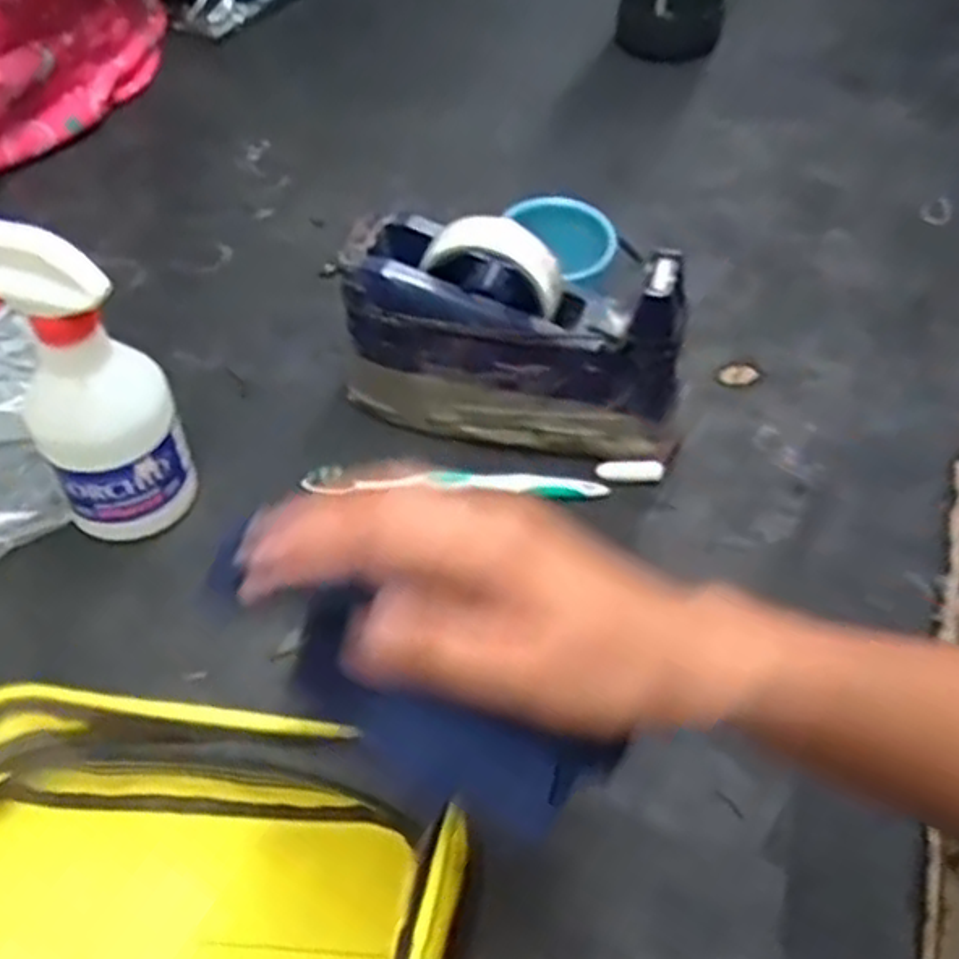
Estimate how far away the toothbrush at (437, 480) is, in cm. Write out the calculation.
Opposite edges: (301, 480), (608, 488)
Physical size parallel to the image plane ≈ 18.5 cm
Size in pixels = √((608 − 301)² + (488 − 480)²) = 307 px
Focal length ≈ 970 px
Distance = focal length × physical size / size in pixels = 970 × 18.5 / 307 = 58.5 cm
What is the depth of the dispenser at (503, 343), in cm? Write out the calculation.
Opposite edges: (342, 301), (683, 345)
Physical size parallel to the image plane ≈ 20.5 cm
Size in pixels = √((683 − 342)² + (345 − 301)²) = 344 px
Distance = focal length × physical size / size in pixels = 970 × 20.5 / 344 = 57.8 cm
